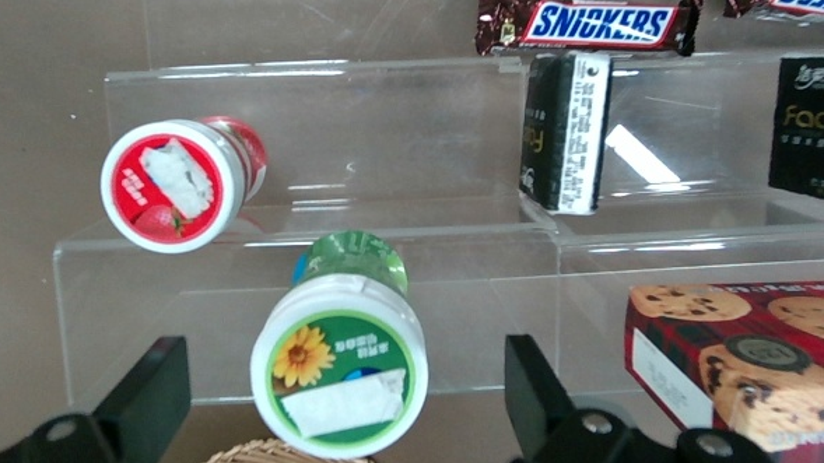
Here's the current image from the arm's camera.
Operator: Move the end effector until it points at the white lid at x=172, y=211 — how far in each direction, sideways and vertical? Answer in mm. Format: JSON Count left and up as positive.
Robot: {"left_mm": 77, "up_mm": 22}
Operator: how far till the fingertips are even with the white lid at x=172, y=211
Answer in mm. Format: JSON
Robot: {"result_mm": 68}
